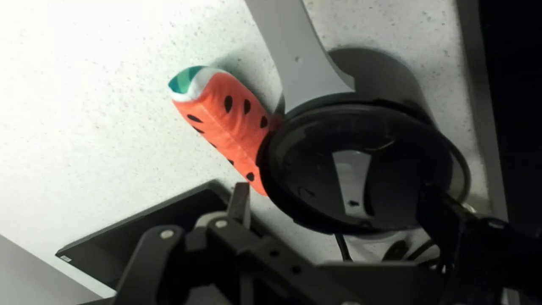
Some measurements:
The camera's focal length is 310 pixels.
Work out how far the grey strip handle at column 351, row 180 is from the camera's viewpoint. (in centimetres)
17.6
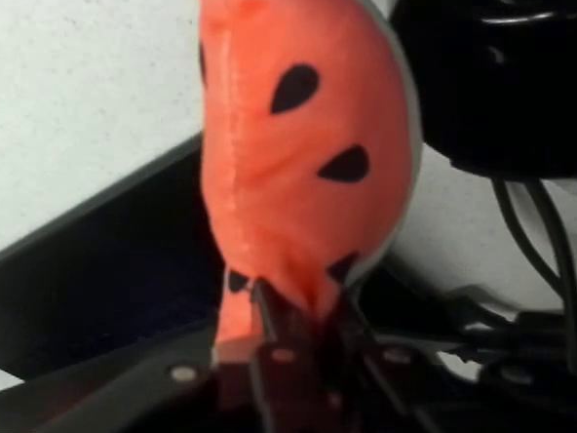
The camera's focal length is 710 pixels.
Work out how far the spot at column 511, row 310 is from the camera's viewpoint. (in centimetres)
48.2
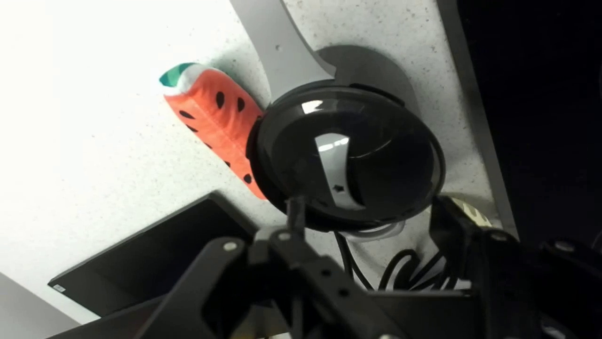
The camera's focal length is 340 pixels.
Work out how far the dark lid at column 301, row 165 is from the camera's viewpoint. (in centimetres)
19.9
